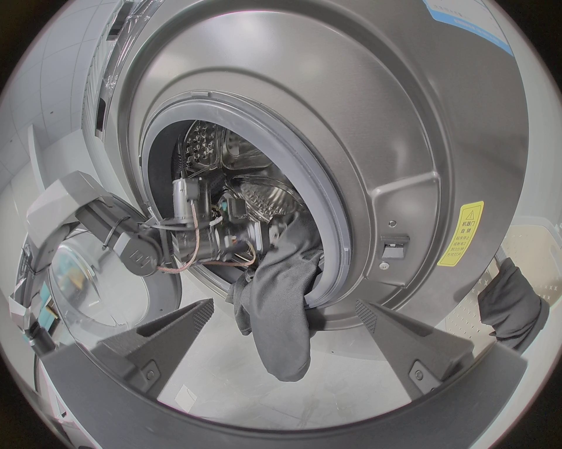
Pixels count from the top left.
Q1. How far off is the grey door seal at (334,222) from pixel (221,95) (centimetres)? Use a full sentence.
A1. distance from pixel (221,95) to the grey door seal at (334,222) is roughly 11.8 cm

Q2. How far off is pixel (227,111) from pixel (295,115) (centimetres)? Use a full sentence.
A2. distance from pixel (295,115) to pixel (227,111) is roughly 4.6 cm

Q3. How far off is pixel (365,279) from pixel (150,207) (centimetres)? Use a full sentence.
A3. distance from pixel (150,207) to pixel (365,279) is roughly 38.6 cm

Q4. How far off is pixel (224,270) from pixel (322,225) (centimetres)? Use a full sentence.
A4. distance from pixel (322,225) to pixel (224,270) is roughly 28.2 cm

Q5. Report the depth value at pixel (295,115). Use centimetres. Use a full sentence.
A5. Pixel (295,115) sits 7.7 cm from the camera.

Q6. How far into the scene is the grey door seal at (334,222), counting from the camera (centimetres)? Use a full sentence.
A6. The range from the camera to the grey door seal at (334,222) is 10.6 cm.

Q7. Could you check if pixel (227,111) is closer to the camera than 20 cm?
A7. yep

